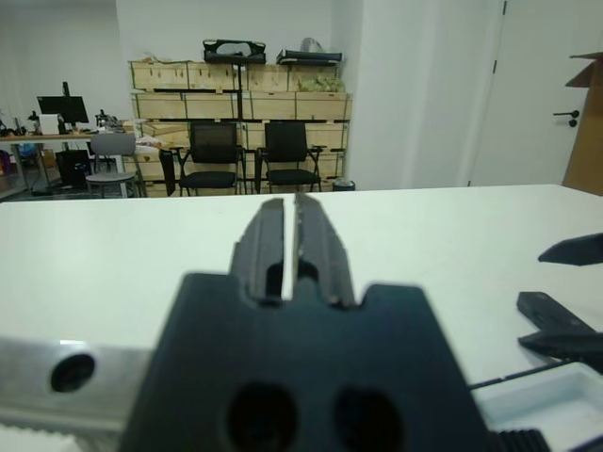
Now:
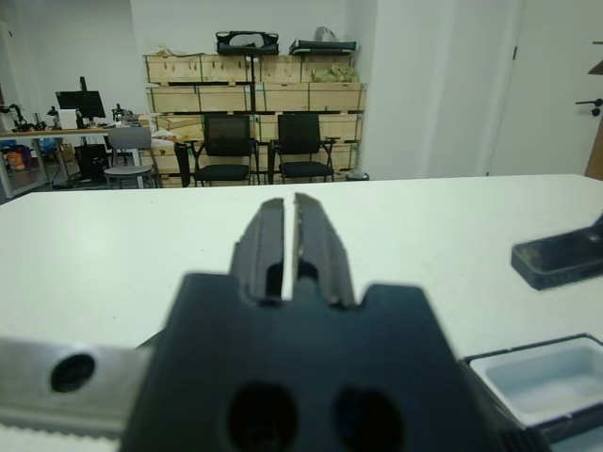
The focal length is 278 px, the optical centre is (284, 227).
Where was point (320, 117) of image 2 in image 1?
[307, 125]
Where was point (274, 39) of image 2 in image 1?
[261, 48]
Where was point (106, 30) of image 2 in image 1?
[91, 35]
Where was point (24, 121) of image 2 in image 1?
[3, 125]
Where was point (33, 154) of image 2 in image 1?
[12, 160]
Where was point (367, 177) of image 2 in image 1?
[353, 185]
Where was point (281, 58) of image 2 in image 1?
[268, 68]
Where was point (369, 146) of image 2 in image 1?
[355, 154]
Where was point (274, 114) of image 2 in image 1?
[261, 122]
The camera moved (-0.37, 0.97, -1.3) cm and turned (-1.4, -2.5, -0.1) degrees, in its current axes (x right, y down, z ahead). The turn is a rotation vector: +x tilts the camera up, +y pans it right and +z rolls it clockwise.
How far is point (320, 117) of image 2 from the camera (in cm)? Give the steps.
Same point in image 1: (307, 125)
Lens distortion: small
With the camera's turn undone = (307, 125) rotated by (1.4, 2.5, 0.1) degrees = (320, 117)
Parallax in x = 320 - 320 = 0 px, too small to triangulate
Estimated depth: about 262.6 cm
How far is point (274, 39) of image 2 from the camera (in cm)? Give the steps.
Same point in image 1: (261, 48)
Lens distortion: small
With the camera's turn undone = (261, 48) rotated by (1.4, 2.5, 0.1) degrees = (273, 39)
Parallax in x = 273 - 274 = -1 px, too small to triangulate
Estimated depth: about 246.6 cm
